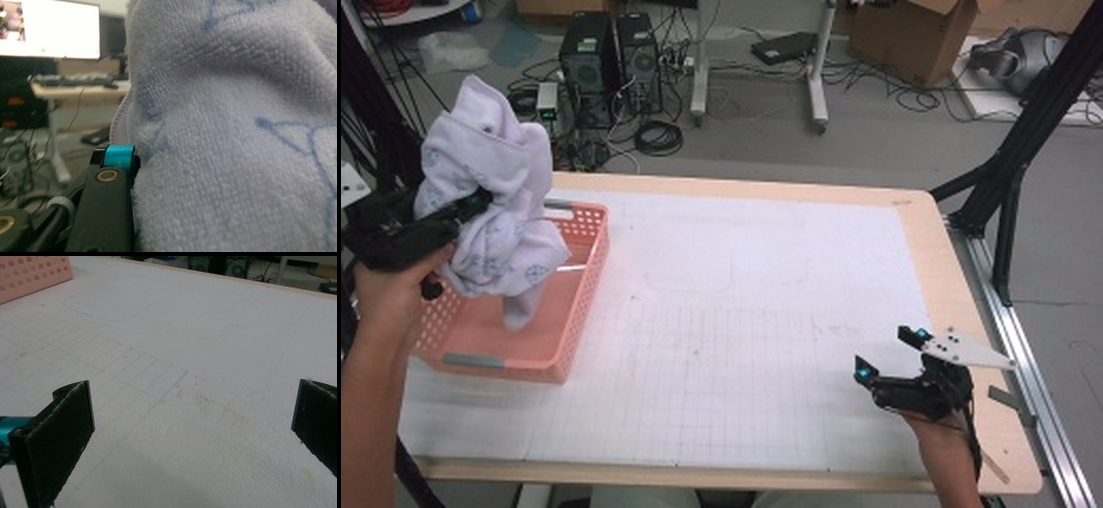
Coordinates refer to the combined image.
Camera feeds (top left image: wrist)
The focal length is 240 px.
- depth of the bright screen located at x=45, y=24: 182cm
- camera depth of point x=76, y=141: 236cm
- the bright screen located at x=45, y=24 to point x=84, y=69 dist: 54cm
